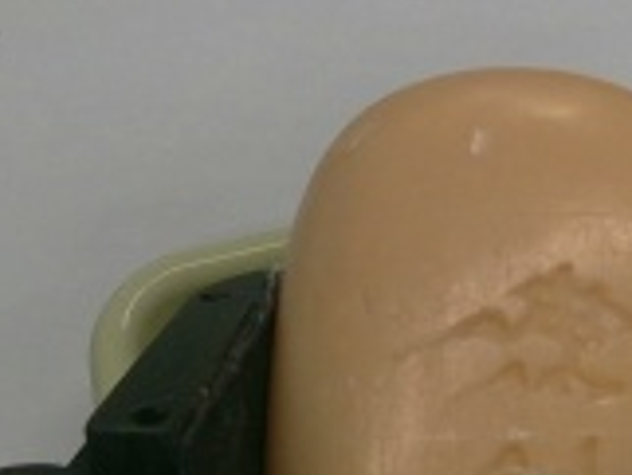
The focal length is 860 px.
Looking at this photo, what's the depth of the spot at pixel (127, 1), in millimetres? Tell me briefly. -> The spot at pixel (127, 1) is at a depth of 253 mm.
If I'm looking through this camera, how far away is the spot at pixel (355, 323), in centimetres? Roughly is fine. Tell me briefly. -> The distance between the lens and the spot at pixel (355, 323) is 8 cm.
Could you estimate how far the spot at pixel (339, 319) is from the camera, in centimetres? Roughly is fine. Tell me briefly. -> Measured from the camera, the spot at pixel (339, 319) is 8 cm away.
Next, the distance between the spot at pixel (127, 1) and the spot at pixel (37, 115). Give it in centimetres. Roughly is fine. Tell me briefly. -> The spot at pixel (127, 1) and the spot at pixel (37, 115) are 5 cm apart.
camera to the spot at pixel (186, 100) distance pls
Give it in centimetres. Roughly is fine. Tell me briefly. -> In camera coordinates, the spot at pixel (186, 100) has a depth of 23 cm.
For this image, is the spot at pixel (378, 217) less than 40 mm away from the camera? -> no
